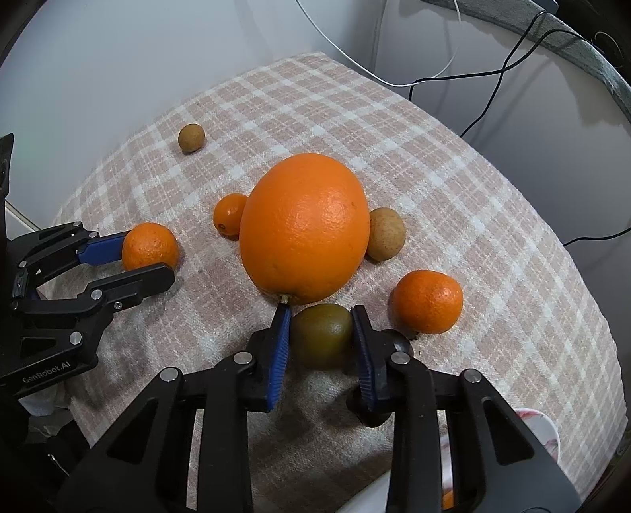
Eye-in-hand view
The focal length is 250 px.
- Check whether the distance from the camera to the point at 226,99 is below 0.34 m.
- yes
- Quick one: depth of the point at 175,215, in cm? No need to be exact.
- about 16 cm
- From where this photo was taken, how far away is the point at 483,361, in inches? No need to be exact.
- about 5 in
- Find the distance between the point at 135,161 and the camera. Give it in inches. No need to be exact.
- about 7 in
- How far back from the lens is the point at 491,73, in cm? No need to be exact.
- about 17 cm
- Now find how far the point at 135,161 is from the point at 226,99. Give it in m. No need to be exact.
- about 0.12 m
